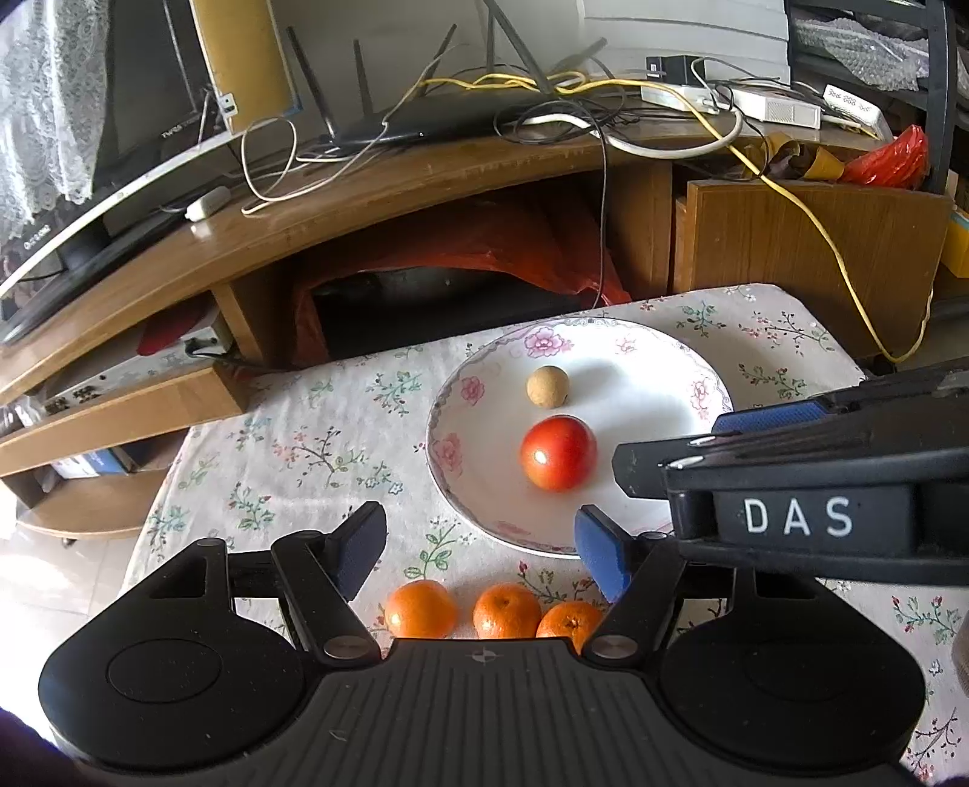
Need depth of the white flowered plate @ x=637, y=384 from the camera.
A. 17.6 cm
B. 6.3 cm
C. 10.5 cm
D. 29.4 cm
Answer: D
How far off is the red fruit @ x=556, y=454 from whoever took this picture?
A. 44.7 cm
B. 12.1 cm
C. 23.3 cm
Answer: C
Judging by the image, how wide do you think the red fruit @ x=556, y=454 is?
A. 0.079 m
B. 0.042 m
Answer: B
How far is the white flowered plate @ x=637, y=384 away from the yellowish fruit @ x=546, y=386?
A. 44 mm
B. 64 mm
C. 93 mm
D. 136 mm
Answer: B
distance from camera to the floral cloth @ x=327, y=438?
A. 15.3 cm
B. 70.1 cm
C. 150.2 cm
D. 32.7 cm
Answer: D
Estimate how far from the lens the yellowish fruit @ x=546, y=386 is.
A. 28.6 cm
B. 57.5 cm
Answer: A
